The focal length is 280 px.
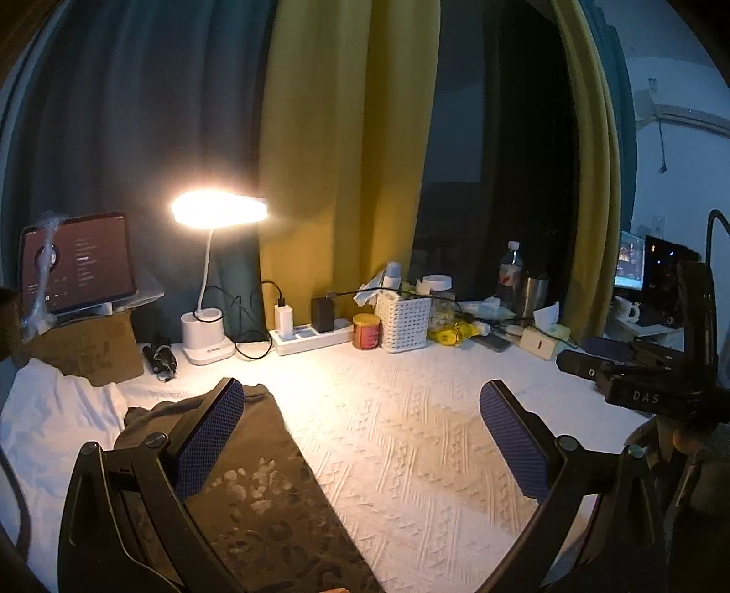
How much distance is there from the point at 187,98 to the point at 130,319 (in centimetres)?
37.9

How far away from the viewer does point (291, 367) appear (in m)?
0.500

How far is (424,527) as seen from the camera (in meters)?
0.218

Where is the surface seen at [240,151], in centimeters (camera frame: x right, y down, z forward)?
(-21.8, -27.0, 41.3)

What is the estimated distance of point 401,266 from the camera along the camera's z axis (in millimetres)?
605

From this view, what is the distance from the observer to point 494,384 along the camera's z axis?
0.096m

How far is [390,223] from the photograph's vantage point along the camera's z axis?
562 mm

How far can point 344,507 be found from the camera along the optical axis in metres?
0.241

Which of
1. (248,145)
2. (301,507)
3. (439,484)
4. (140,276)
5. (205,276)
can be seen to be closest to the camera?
(301,507)

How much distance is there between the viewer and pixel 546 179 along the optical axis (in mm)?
874

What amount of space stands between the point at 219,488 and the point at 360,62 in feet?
2.505

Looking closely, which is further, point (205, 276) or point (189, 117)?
point (205, 276)

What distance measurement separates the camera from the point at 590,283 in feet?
2.217

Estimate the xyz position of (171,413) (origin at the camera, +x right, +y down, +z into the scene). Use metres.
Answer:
(-0.260, 0.150, 0.296)

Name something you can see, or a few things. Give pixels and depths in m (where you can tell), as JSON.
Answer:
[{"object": "cloth", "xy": [256, 493], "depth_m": 0.225}, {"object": "tablet", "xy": [78, 262]}]

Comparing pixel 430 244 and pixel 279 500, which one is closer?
pixel 279 500

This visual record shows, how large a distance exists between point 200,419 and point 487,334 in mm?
675

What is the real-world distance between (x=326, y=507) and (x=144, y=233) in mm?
523
